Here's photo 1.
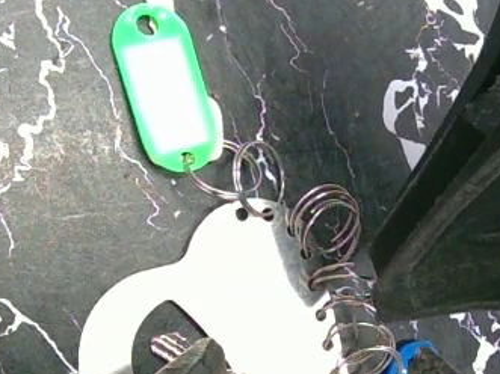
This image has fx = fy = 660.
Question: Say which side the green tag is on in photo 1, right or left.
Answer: left

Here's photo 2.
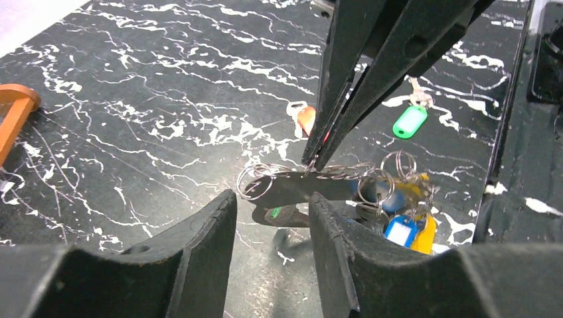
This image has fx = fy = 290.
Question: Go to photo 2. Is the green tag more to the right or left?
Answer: right

